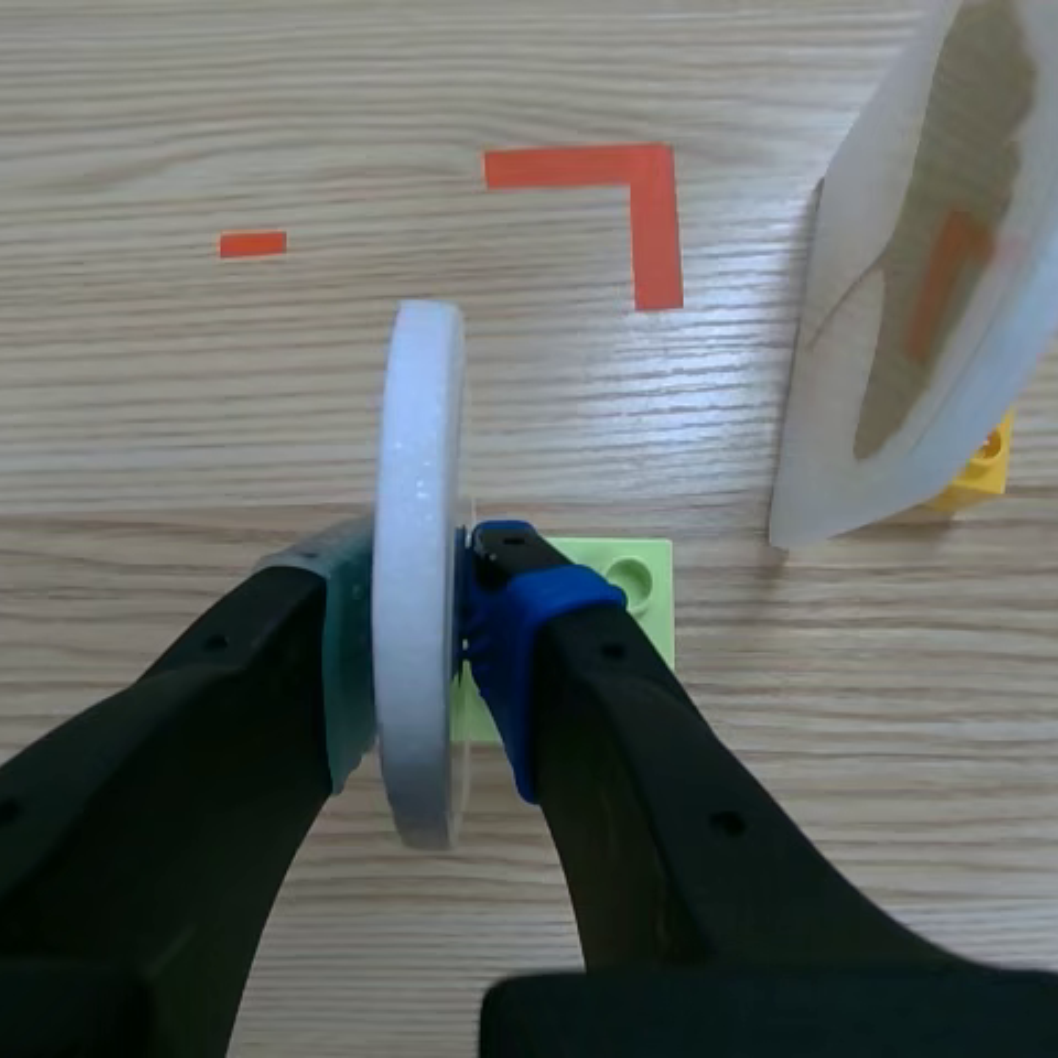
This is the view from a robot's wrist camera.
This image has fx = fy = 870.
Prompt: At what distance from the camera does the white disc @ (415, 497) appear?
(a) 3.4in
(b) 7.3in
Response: (a)

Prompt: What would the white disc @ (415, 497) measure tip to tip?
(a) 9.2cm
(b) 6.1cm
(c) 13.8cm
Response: (b)

